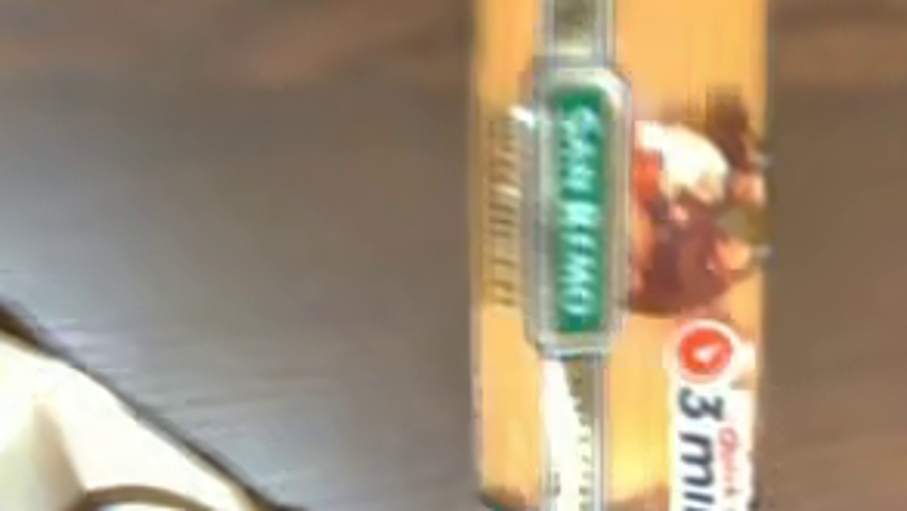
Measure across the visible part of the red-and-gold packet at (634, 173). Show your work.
Real size: about 7.8 cm
Edges: (475, 173), (763, 173)
Size in pixels = 763 - 475 = 288 px
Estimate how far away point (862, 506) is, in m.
0.340
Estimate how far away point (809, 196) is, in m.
0.315
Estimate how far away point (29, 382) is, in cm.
28.4
